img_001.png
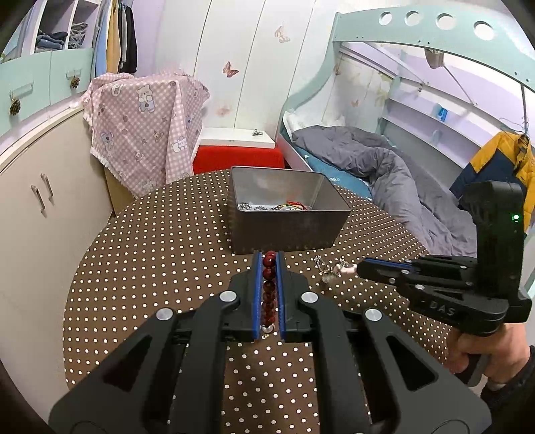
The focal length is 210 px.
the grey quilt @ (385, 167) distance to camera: 1.023 m
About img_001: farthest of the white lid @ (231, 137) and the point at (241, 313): The white lid @ (231, 137)
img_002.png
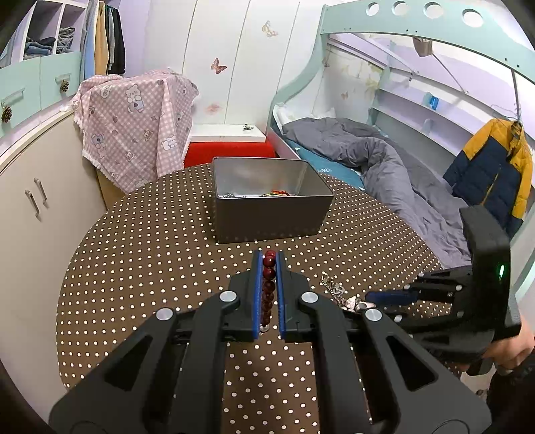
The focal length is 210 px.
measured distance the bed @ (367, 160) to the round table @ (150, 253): 1.218 m
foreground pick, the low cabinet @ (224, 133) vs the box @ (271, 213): The box
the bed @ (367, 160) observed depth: 1.120 m
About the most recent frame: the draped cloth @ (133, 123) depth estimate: 0.735 m
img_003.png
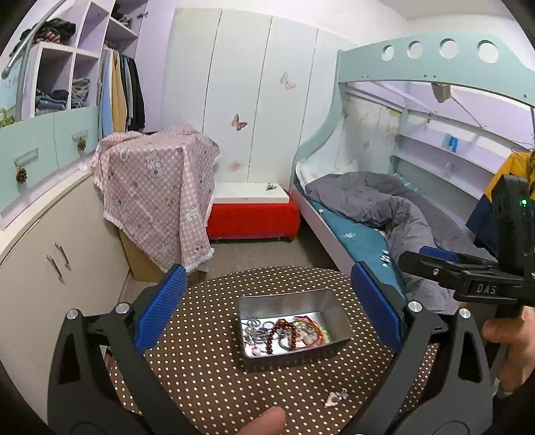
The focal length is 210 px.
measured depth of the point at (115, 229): 0.878 m
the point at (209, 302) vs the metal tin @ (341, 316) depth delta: 0.068 m
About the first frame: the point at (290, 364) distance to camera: 0.144 m
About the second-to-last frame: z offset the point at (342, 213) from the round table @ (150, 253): 0.132 m
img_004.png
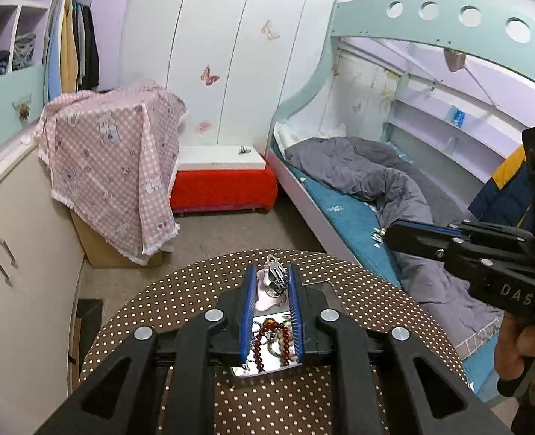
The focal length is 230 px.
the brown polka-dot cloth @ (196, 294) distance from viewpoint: 0.304 m
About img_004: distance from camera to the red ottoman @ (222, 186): 1.407 m
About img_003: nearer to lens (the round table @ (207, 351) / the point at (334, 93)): The round table @ (207, 351)
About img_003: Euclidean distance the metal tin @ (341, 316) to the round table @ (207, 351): 0.197 m
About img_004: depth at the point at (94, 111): 0.591 m
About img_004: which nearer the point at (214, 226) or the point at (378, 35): The point at (378, 35)
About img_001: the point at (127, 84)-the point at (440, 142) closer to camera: The point at (127, 84)
